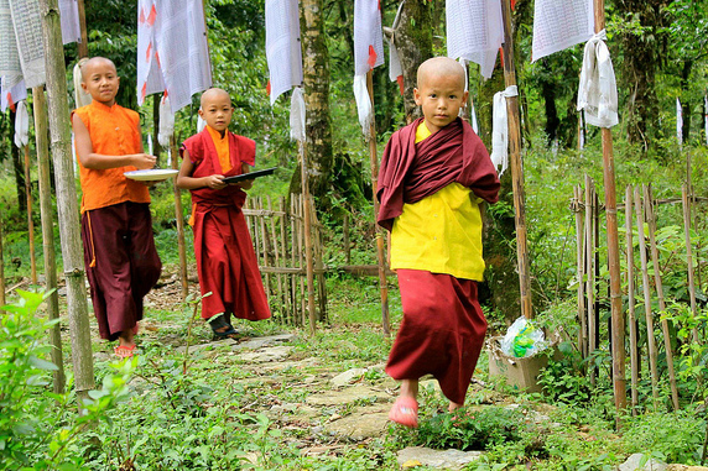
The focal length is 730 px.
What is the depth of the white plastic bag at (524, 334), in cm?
391.2
